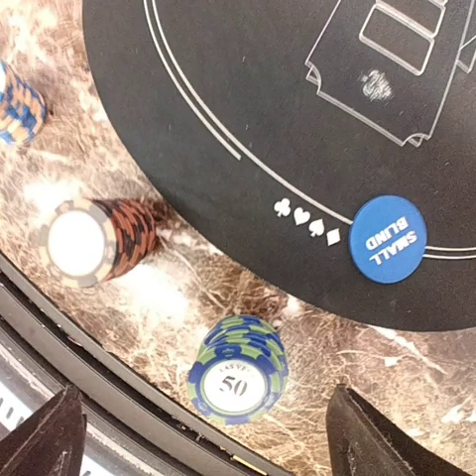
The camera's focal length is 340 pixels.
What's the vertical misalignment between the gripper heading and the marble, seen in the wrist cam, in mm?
Down 80 millimetres.
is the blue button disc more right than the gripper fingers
Yes.
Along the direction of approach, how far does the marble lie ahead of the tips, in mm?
Approximately 50 millimetres.
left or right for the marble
Right.
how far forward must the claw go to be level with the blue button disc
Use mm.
Approximately 92 millimetres.
